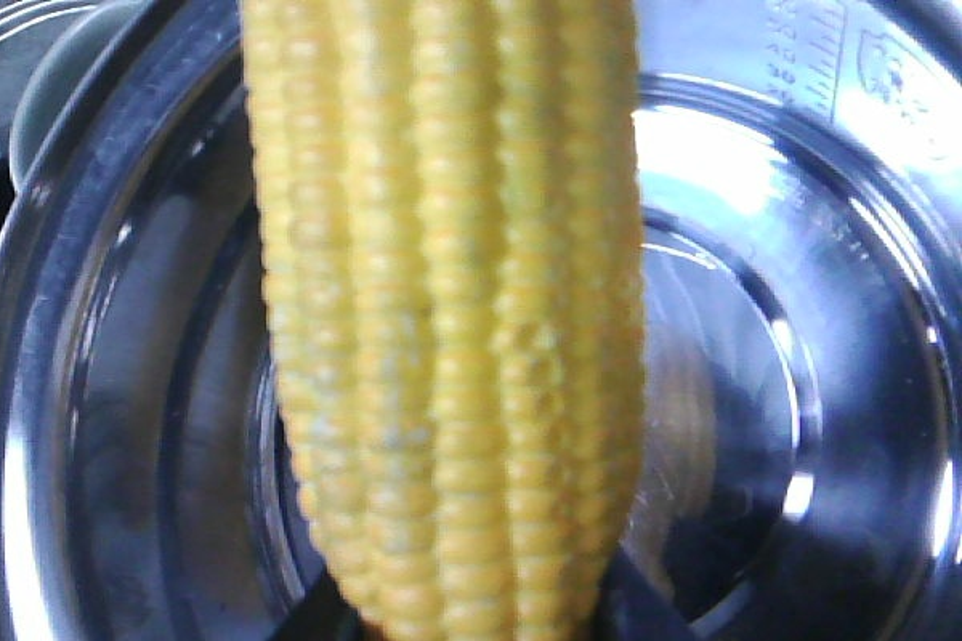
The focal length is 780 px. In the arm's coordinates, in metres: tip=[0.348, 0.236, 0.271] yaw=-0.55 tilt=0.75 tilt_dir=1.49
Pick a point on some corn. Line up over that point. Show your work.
Corn: pixel (449, 322)
Spot straight below the gripper: (459, 580)
Gap right in the picture: about 0.020 m
Gap up in the picture: about 0.021 m
Picture right, in the arm's axes = (cos(yaw), sin(yaw)) = (cos(-0.55), sin(-0.55)) = (0.853, -0.523)
Picture up, in the arm's axes = (-sin(yaw), cos(yaw)) = (0.523, 0.853)
Move = gap right * picture right + gap up * picture up = 0.020 * (0.853, -0.523) + 0.021 * (0.523, 0.853) = (0.028, 0.007) m
Target = tip + move = (0.348, 0.236) + (0.028, 0.007) = (0.376, 0.243) m
Distance to move = sqrt(0.028^2 + 0.007^2) = 0.029 m
Lined up before the move (within 0.02 m)? 0.029 >= 0.02, so no
